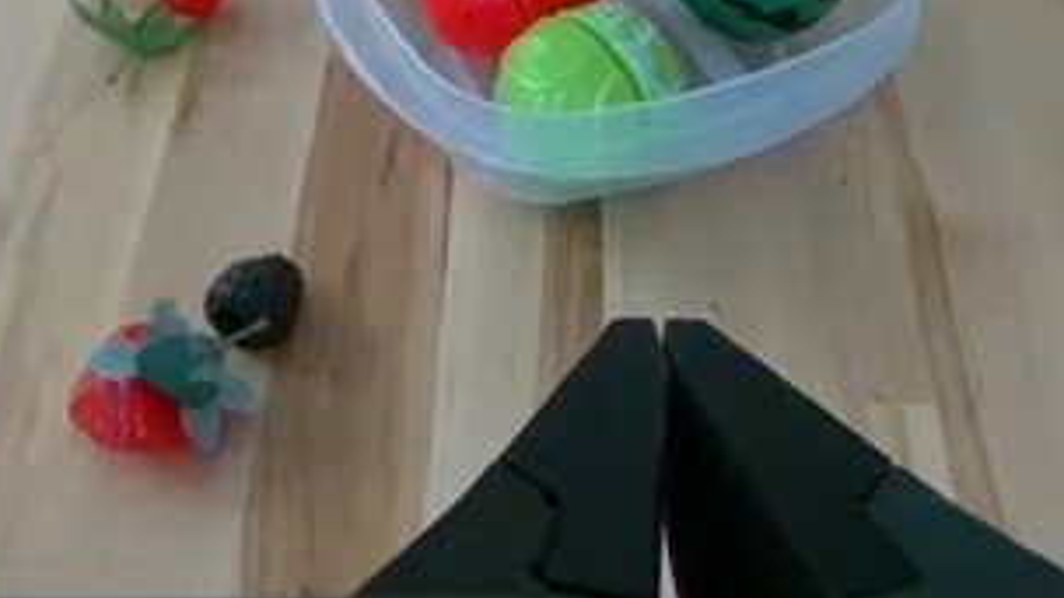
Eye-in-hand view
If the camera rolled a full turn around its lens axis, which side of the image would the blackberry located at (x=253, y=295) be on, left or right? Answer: left
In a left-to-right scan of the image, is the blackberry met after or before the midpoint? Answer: before
